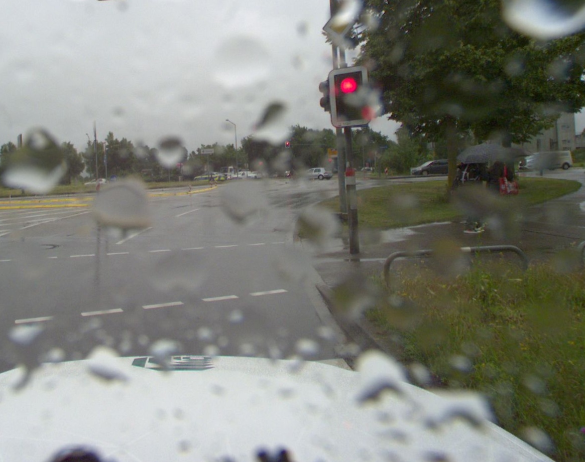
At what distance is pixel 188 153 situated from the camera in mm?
44263

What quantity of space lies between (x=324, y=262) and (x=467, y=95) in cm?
1459

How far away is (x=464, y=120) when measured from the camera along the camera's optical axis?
79.1 feet

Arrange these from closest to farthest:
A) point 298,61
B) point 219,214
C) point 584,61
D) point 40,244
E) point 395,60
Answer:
point 298,61 < point 40,244 < point 395,60 < point 584,61 < point 219,214

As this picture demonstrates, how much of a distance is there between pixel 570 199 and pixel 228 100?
101 ft

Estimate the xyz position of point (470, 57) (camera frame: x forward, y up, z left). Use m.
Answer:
(15.18, 4.95, -4.82)

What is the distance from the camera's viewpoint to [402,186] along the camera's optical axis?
97.3 ft

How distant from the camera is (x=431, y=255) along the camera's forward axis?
6008 millimetres

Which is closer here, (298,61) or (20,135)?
(298,61)

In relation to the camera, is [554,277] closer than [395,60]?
Yes

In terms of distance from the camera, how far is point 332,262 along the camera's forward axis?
8306 mm

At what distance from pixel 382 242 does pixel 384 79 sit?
27.5 ft

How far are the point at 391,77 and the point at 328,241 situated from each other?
327 inches

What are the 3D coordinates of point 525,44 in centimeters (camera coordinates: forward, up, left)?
(1668, 573, -679)

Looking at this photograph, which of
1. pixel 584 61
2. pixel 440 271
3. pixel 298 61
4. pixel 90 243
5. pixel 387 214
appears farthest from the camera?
pixel 584 61

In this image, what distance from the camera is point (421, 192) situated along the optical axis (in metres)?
25.2

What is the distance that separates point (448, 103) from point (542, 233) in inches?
379

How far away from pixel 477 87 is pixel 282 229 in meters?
8.22

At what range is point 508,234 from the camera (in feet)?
35.3

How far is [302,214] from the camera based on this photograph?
15.0 meters

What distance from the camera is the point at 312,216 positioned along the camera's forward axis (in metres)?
14.3

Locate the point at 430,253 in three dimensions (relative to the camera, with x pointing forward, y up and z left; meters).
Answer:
(6.06, -0.20, -1.42)

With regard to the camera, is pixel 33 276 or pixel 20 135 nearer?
pixel 33 276
